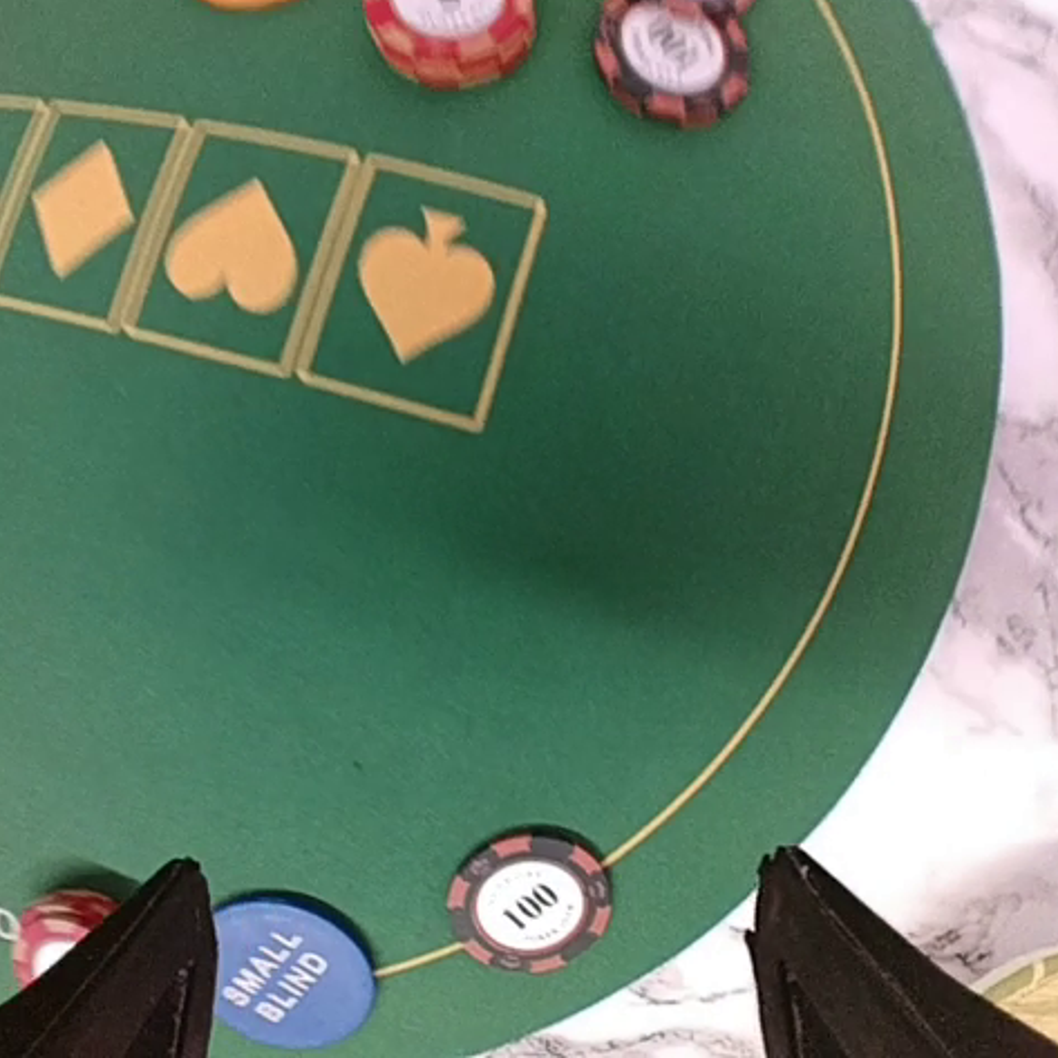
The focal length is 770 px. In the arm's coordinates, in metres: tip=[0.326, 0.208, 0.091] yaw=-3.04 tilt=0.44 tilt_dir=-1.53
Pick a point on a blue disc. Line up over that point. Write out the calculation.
Blue disc: pixel (296, 978)
Where the gripper would land: (472, 736)
Gap right in the image ~ -0.046 m
Gap up in the image ~ -0.067 m
Image right, in the arm's axes = (cos(yaw), sin(yaw)) = (cos(-3.04), sin(-3.04)) = (-0.995, -0.101)
Image up, in the arm's axes = (-sin(yaw), cos(yaw)) = (0.101, -0.995)
Move = gap right * image right + gap up * image up = -0.046 * (-0.995, -0.101) + (-0.067) * (0.101, -0.995) = (0.039, 0.071) m
New position = tip + move = (0.326, 0.208) + (0.039, 0.071) = (0.365, 0.279) m
Length of the move = sqrt(0.039**2 + 0.071**2) = 0.081 m
Lined up before the move (within 0.02 m)? 0.081 >= 0.02, so no
